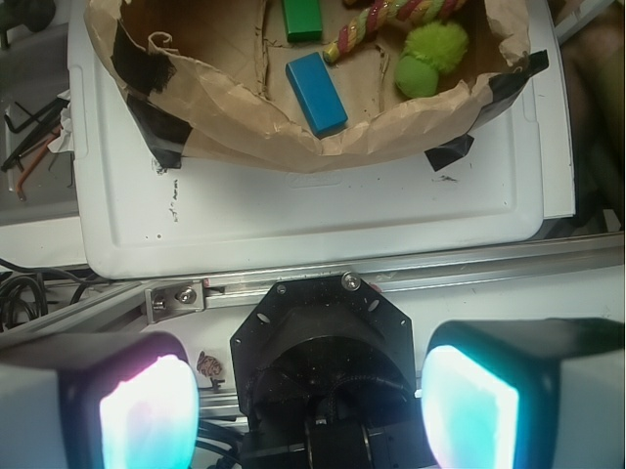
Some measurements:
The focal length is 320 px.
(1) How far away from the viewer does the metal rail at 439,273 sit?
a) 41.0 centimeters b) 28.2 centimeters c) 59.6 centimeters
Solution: b
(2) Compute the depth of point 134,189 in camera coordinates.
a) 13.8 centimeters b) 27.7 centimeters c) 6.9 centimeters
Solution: b
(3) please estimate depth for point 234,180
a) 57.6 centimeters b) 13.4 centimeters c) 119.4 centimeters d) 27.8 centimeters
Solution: d
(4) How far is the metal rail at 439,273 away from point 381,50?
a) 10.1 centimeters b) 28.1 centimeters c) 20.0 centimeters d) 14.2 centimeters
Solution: c
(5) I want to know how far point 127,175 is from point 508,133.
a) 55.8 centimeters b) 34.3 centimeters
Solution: b
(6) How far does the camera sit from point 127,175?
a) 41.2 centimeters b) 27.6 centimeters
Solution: b
